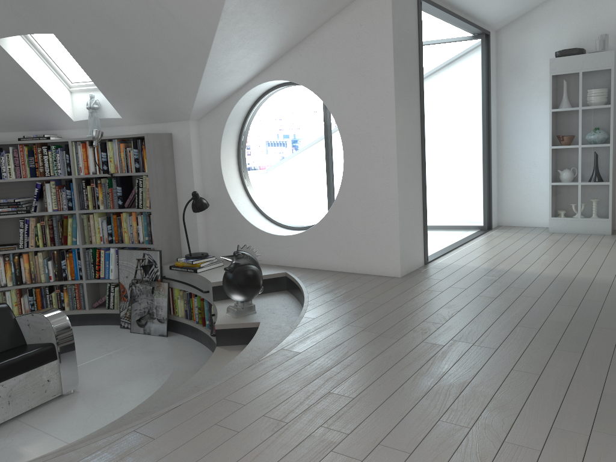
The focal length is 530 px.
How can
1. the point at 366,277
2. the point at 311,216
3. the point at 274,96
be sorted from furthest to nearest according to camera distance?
the point at 274,96 > the point at 311,216 > the point at 366,277

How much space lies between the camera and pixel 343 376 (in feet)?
8.54

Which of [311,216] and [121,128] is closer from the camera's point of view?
[121,128]

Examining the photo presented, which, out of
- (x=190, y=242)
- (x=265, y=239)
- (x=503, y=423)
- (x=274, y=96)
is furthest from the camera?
(x=274, y=96)

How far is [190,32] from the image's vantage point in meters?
4.11

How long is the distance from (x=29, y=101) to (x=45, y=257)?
169 centimetres

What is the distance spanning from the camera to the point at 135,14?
4073 mm

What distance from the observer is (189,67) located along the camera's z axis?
4.56 m

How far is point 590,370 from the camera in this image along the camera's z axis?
2.53 metres

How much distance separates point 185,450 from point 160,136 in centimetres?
403

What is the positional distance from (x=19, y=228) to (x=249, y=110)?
2780 mm

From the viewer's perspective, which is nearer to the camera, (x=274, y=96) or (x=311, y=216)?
(x=311, y=216)

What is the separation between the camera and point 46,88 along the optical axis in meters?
5.40

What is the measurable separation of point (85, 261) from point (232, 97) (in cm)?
246

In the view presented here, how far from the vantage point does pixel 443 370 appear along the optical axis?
8.57 ft

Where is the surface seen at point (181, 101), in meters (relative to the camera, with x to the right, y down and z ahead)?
(-1.22, -1.10, 5.16)

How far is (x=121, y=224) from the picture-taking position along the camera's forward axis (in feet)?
18.9

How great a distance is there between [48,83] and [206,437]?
15.1 feet

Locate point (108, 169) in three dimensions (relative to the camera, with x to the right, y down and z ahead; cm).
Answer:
(-213, -48, 570)

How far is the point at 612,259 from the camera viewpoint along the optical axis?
4.74 metres

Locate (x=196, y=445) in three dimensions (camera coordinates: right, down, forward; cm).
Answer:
(-43, 89, 206)

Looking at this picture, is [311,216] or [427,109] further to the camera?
[427,109]

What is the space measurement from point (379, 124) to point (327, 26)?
0.98 metres
